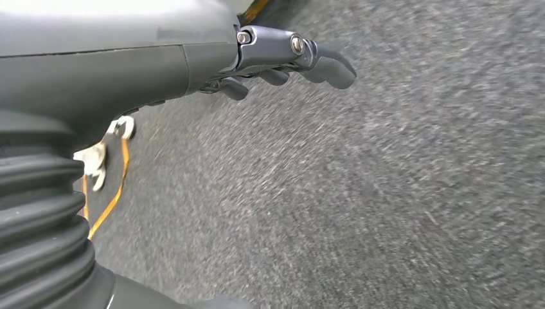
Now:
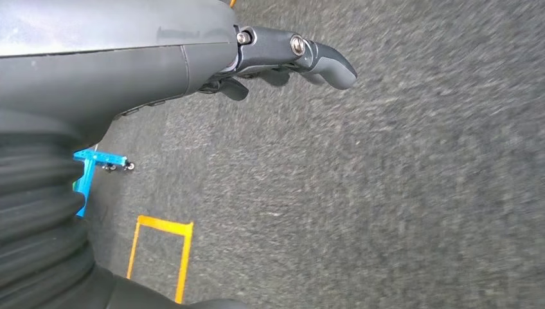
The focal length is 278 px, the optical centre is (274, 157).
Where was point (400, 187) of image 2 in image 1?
[374, 191]
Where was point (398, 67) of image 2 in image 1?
[372, 79]
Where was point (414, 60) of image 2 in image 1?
[386, 72]
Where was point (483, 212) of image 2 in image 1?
[449, 214]
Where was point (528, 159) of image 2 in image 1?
[486, 164]
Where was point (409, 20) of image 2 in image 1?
[381, 34]
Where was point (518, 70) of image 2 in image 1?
[476, 84]
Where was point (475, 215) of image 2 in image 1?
[441, 217]
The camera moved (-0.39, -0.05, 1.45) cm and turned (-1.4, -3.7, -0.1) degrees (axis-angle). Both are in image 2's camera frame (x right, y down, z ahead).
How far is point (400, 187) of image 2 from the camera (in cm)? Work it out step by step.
In image 1: (374, 191)
Lens distortion: small
Without the rotation = (374, 191) rotated by (1.4, 3.7, 0.1) degrees = (394, 185)
Shift in x = 394 - 400 = -6 px, too small to triangulate
Depth by eye ≈ 46.5 cm
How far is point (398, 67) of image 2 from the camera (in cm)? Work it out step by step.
In image 1: (372, 79)
Lens distortion: small
Without the rotation = (372, 79) rotated by (1.4, 3.7, 0.1) degrees = (394, 70)
Shift in x = 394 - 398 = -4 px, too small to triangulate
Depth by eye ≈ 49.5 cm
